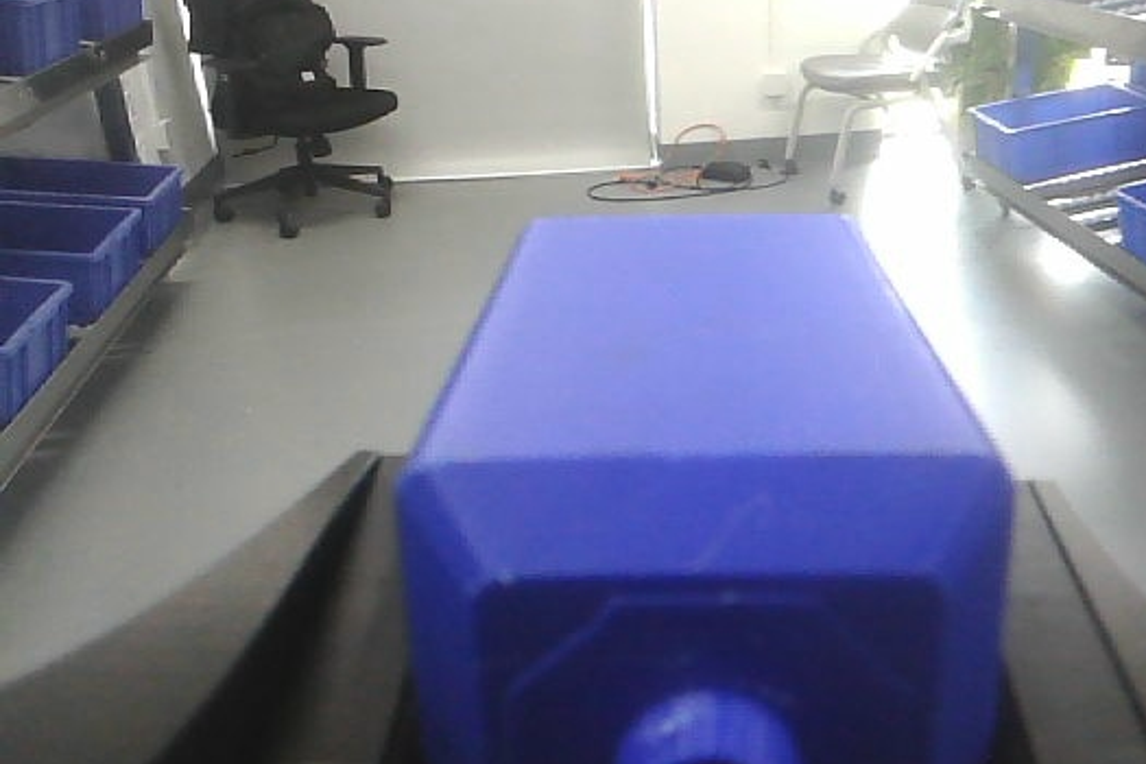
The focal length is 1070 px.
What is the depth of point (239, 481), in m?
2.13
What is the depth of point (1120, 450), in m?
2.06
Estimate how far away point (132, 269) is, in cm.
258.5
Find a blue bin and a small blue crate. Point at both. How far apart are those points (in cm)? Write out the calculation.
Blue bin: pixel (706, 570), depth ≈ 6.7 cm
Small blue crate: pixel (1079, 129), depth ≈ 289.7 cm
Offset across the image ≈ 118.0 cm
Depth offset = 289.7 − 6.7 = 283.0 cm
Total distance = √(offset across the image² + depth offset²) = √(118.0² + 283.0²) = 306.6 cm
